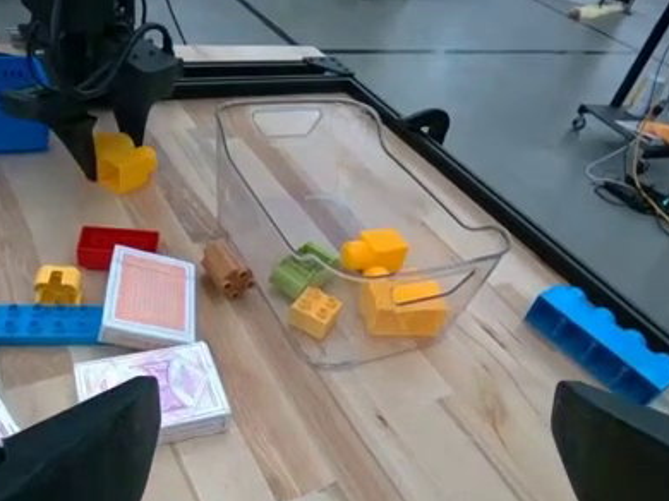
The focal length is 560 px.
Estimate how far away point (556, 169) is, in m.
2.949
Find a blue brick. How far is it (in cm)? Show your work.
Position in the image: (606, 347)
Edge pixels: (585, 368), (616, 325)
Span in pixels = √((616 - 585)² + (368 - 325)²) = 53 px
Actual span ≈ 4.8 cm
Depth = focal length · actual span / span in pixels = 560 · 4.8 / 53 = 50.7 cm
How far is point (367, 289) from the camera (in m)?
0.374
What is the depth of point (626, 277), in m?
2.327
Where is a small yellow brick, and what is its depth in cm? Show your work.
Position in the image: (316, 306)
Edge pixels: (296, 302), (333, 322)
Span in pixels = √((333 - 296)² + (322 - 302)²) = 42 px
Actual span ≈ 3.3 cm
Depth = focal length · actual span / span in pixels = 560 · 3.3 / 42 = 44.0 cm
